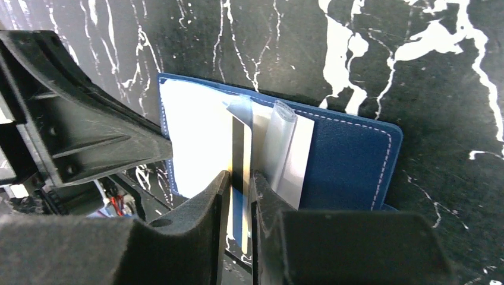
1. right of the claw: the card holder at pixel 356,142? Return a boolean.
true
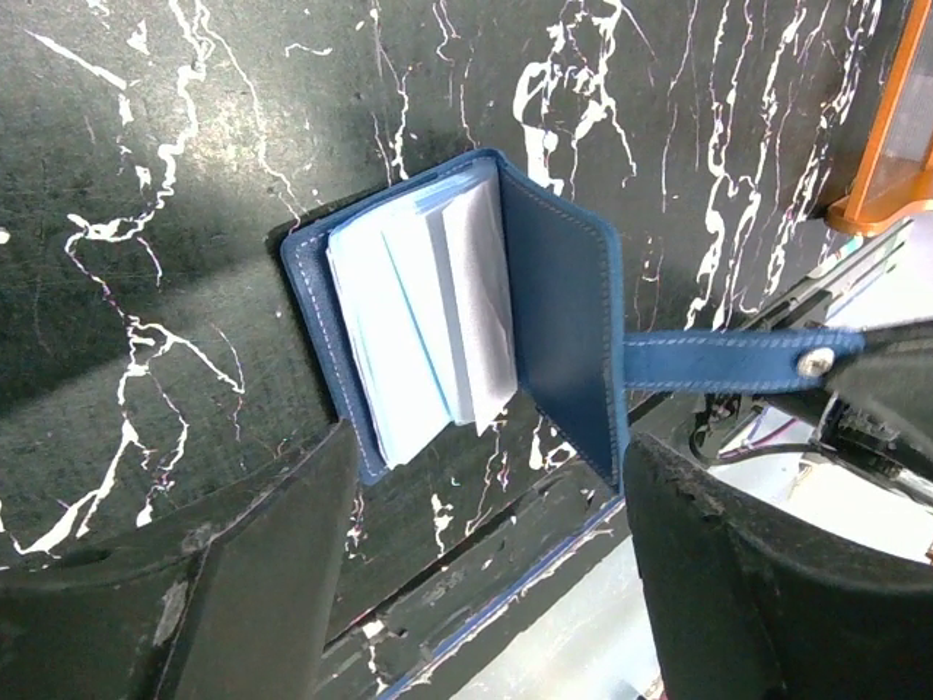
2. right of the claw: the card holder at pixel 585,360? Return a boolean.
true
